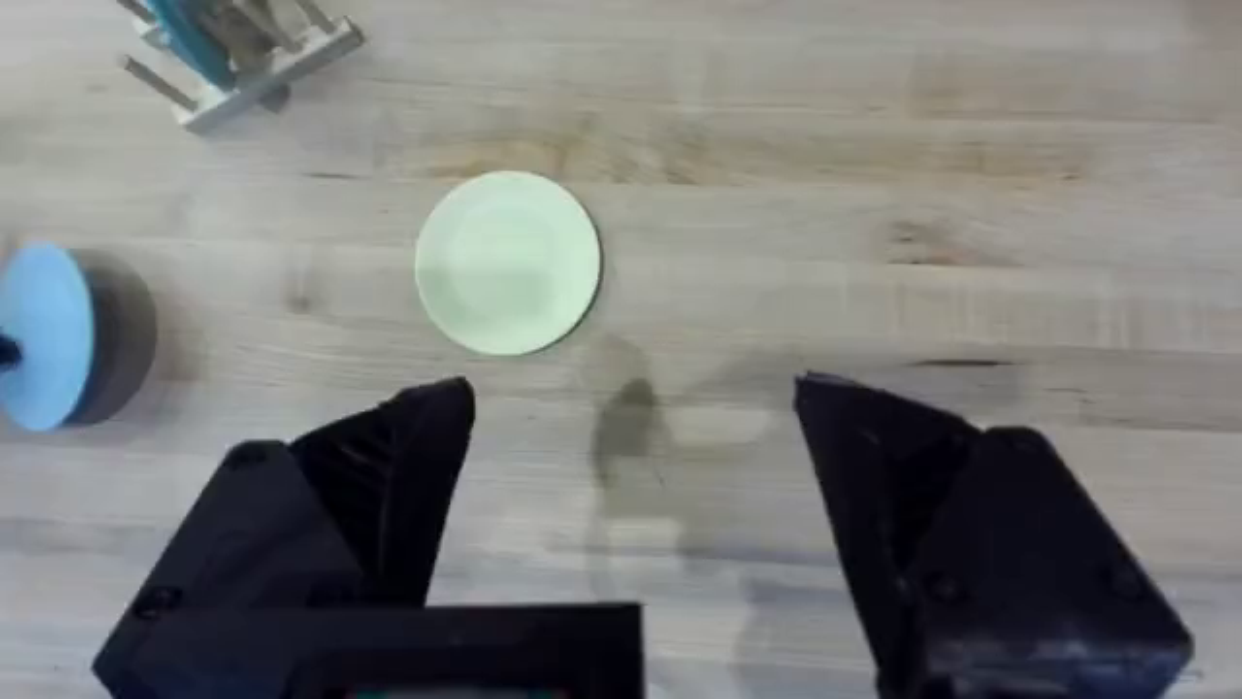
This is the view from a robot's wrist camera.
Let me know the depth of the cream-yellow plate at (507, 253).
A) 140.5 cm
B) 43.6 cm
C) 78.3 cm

B)

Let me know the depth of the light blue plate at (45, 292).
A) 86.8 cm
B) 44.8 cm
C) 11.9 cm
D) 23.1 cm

B)

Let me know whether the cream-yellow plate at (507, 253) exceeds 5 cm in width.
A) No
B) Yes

B)

